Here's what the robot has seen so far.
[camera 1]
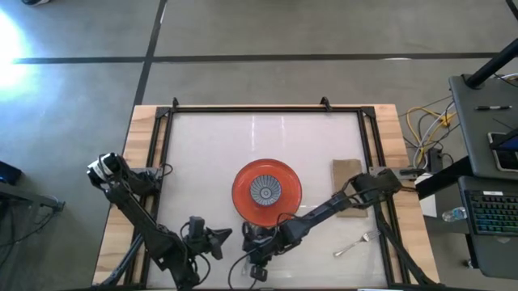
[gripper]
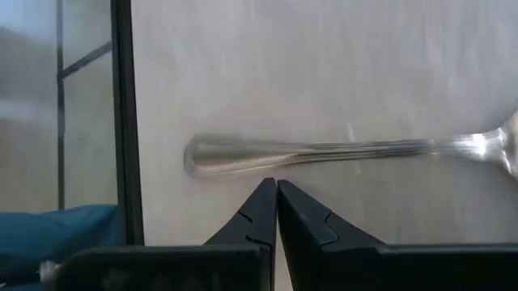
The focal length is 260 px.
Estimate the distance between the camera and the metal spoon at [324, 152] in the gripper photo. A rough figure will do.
115mm.
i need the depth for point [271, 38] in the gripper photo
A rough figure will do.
136mm.
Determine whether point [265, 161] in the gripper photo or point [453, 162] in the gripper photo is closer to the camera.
Point [453, 162] in the gripper photo.
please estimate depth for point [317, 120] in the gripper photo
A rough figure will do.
119mm.
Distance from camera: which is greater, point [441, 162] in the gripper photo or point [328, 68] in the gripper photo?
Point [328, 68] in the gripper photo.
